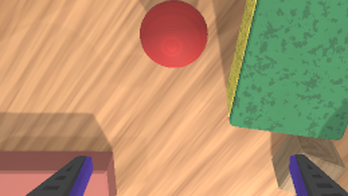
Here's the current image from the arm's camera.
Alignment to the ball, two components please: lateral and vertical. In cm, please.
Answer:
1.2 cm to the left; 1.6 cm up.
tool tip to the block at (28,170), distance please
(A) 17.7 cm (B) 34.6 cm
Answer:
(A)
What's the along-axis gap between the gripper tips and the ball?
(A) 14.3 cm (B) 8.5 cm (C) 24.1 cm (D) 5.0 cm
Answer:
(B)
